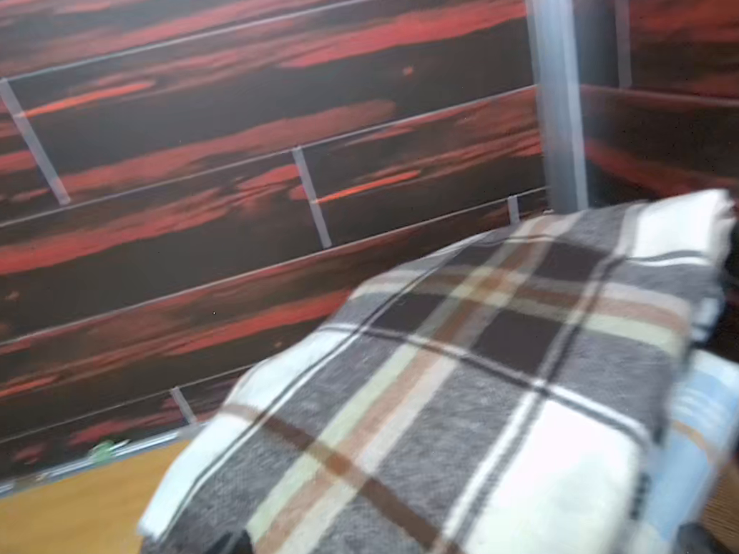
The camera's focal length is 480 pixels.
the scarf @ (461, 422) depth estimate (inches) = 8.8
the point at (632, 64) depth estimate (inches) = 14.5
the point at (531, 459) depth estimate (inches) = 7.7
